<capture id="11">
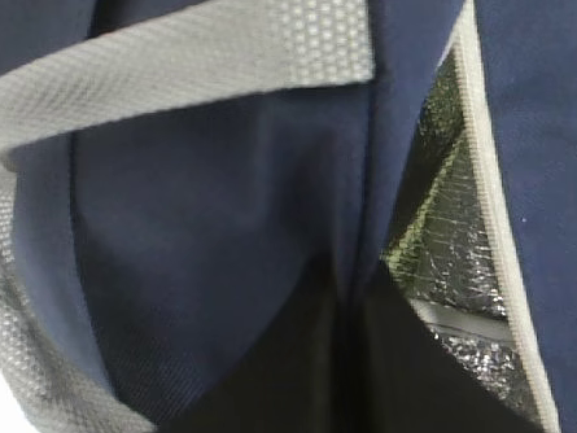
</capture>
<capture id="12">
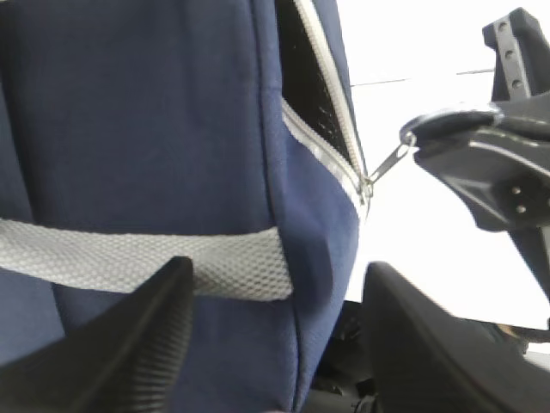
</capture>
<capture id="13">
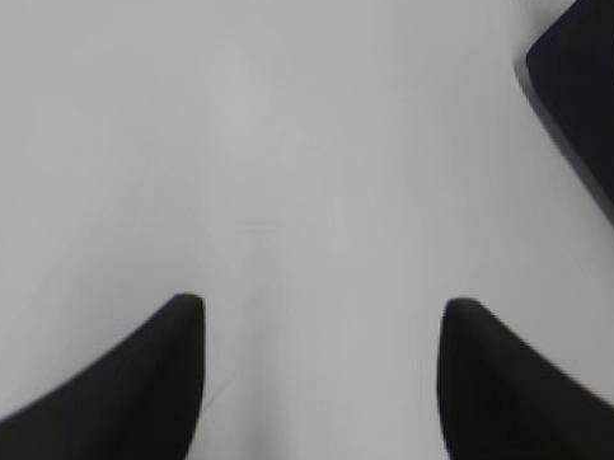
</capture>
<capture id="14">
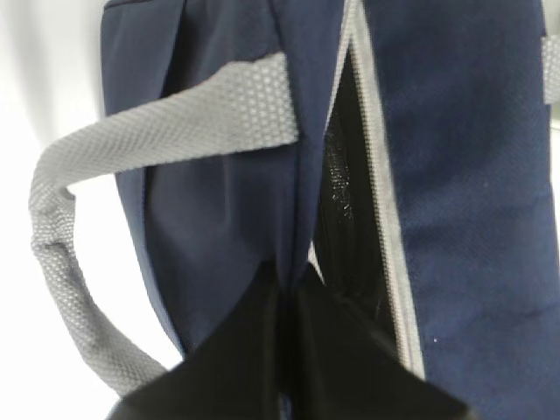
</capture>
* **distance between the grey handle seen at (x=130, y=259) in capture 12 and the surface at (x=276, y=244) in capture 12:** 4.3 centimetres
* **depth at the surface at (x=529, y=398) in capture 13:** 8.3 centimetres
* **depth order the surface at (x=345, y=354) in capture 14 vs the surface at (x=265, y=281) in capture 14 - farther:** The surface at (x=265, y=281) in capture 14
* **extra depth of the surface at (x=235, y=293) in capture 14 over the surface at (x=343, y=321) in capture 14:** 4.2 centimetres
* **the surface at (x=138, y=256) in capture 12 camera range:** 12.5 centimetres
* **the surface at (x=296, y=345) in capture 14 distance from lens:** 9.5 centimetres
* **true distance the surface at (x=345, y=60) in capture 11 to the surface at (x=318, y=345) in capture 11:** 4.1 centimetres
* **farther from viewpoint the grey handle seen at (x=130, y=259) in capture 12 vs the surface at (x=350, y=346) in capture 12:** The surface at (x=350, y=346) in capture 12
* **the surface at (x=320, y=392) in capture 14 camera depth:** 6.1 centimetres
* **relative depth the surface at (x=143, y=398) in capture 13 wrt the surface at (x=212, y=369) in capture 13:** -26.1 centimetres
